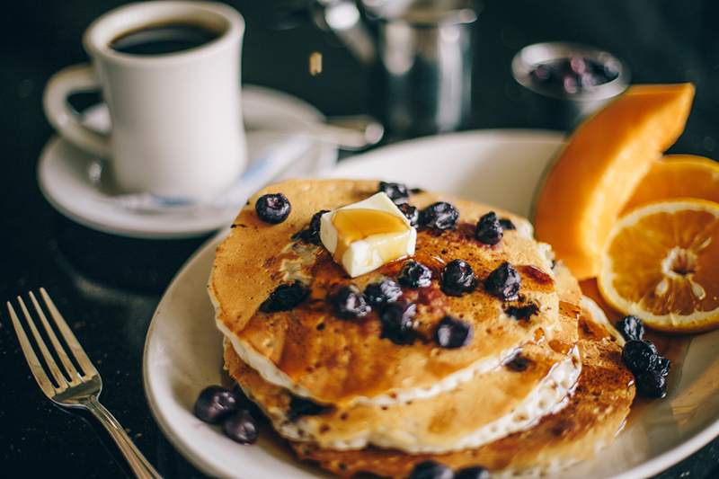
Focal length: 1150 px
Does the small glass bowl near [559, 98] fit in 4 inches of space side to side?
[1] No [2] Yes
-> [2]
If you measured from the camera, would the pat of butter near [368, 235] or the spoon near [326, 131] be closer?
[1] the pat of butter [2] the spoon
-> [1]
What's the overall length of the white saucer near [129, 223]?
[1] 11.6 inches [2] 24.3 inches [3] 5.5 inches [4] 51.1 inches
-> [3]
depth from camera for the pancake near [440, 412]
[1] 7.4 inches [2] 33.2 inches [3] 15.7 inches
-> [3]
